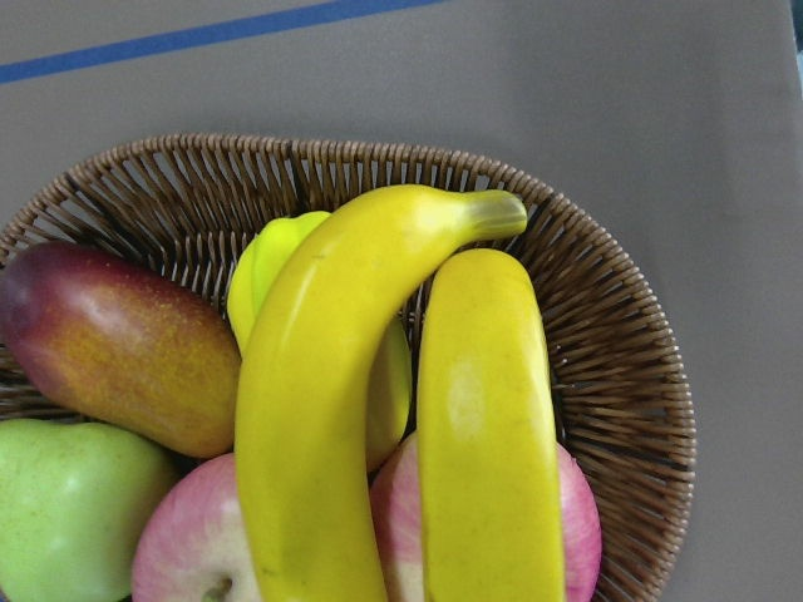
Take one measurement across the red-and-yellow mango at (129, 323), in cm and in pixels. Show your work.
True size ≈ 6.1 cm
Opposite edges: (93, 417), (150, 271)
Apparent size = √((150 − 93)² + (417 − 271)²) = 157 px
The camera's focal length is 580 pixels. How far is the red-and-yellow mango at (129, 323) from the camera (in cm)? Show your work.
Distance from the camera = focal length × true size / apparent size = 580 × 6.1 / 157 = 22.5 cm
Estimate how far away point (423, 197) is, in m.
0.186
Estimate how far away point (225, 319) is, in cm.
26.4
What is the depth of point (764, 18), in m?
0.247
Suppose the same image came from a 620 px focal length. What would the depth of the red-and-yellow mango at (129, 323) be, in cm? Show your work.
Distance from the camera = focal length × true size / apparent size = 620 × 6.1 / 157 = 24.1 cm
